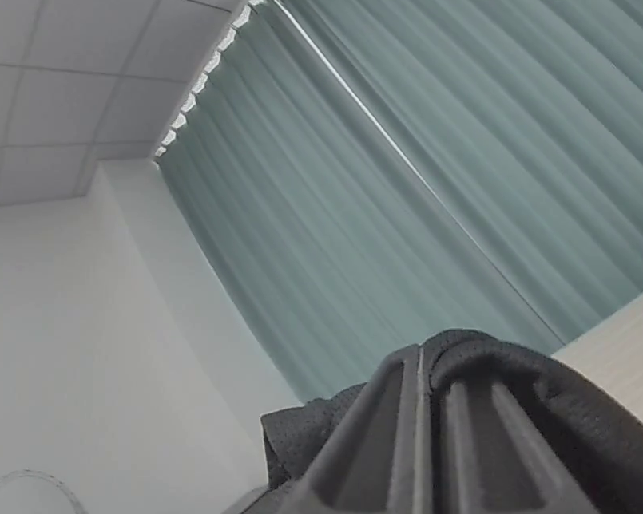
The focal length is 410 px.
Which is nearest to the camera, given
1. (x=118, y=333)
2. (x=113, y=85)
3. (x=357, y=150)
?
(x=357, y=150)

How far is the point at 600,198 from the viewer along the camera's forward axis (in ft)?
4.749

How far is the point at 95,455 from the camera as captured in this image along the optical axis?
7.493ft

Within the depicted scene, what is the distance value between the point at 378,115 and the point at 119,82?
164.7cm

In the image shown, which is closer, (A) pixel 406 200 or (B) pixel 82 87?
(A) pixel 406 200

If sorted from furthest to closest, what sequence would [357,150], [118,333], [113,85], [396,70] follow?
[118,333] → [113,85] → [357,150] → [396,70]

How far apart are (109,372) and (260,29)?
2.296m

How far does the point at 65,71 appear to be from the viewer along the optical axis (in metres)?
2.056

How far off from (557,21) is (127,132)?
280.4cm

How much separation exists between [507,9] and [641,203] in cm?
102.5

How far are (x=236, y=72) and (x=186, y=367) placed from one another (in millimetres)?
1870

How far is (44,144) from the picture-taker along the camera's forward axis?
2443 millimetres

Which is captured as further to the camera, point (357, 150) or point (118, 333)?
point (118, 333)

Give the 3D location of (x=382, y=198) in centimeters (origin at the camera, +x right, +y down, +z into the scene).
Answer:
(30.1, -28.8, 206.9)

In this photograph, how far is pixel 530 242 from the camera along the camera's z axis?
168.1cm

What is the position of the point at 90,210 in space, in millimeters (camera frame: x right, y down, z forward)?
(-1774, -271, 3090)

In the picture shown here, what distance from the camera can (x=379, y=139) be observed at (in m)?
1.993

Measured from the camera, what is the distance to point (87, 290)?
2.774 m

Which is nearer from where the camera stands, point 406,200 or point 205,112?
point 406,200

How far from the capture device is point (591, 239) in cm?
151.9

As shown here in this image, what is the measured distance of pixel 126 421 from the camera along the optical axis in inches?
97.58

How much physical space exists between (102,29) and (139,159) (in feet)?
4.247

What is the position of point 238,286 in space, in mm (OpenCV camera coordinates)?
(-562, 205, 2919)
